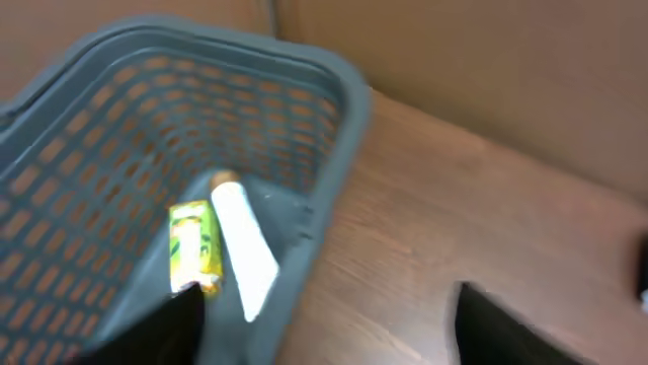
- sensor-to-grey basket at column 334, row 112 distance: 32cm
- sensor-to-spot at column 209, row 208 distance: 47cm
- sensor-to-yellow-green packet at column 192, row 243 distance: 44cm
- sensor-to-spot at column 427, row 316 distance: 45cm
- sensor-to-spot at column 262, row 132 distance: 41cm
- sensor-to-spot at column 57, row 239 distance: 34cm
